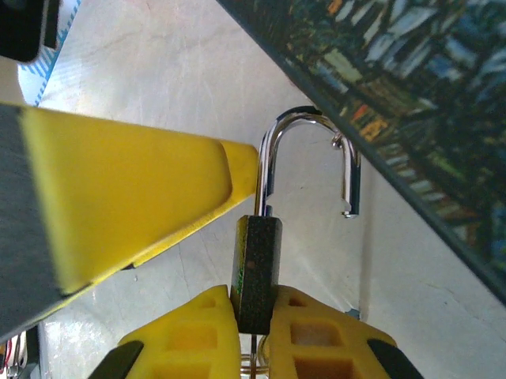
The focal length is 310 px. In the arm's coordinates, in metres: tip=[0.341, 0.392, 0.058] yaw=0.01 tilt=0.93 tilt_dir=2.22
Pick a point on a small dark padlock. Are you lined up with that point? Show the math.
Small dark padlock: pixel (255, 272)
Spot straight below the gripper: (320, 296)
Offset right in the image ≈ 0.013 m (measured in the arm's xy plane; from this camera angle, the point appears left of the landing spot)
Offset up in the image ≈ 0.011 m
Image right, in the arm's axes = (cos(yaw), sin(yaw)) = (cos(0.01), sin(0.01)) = (1.000, 0.010)
Image up, in the arm's axes = (-sin(yaw), cos(yaw)) = (-0.010, 1.000)
Move = offset right × image right + offset up × image up = 0.013 × (1.000, 0.010) + 0.011 × (-0.010, 1.000) = (0.013, 0.011) m
Goal = tip + move = (0.341, 0.392) + (0.013, 0.011) = (0.354, 0.403) m
Distance to move = √(0.013² + 0.011²) = 0.017 m
Lined up (within 0.02 m)? 0.017 < 0.02, so yes
